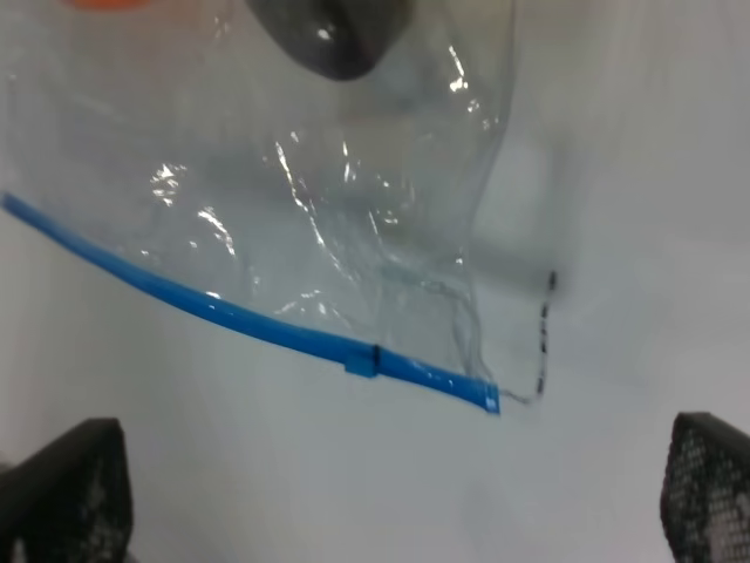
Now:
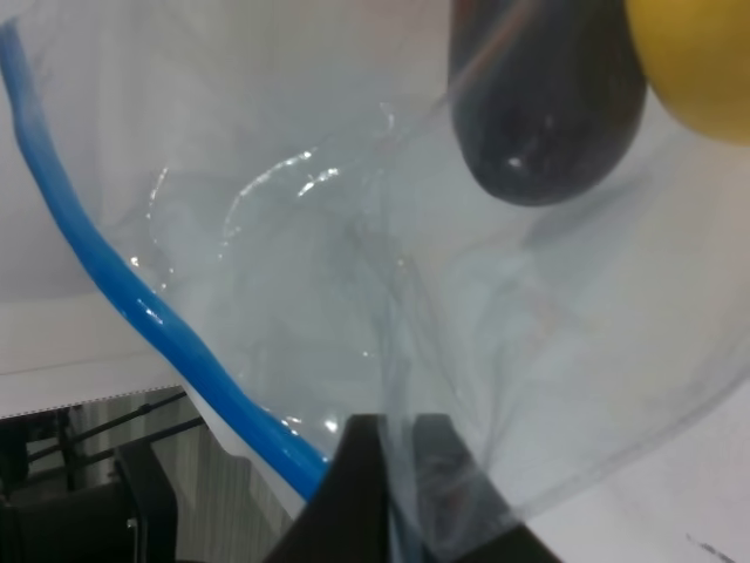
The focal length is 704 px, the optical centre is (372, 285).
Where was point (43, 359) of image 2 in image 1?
out of view
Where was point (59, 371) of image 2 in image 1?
out of view
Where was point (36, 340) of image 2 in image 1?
out of view
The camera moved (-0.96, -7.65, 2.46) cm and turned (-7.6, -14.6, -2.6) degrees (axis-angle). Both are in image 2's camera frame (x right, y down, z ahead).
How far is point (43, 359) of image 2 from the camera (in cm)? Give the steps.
Same point in image 1: out of view, so can't triangulate
Depth by eye ~ 134.5 cm
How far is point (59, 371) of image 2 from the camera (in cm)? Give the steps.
Same point in image 1: out of view, so can't triangulate
Depth by eye ~ 136.4 cm
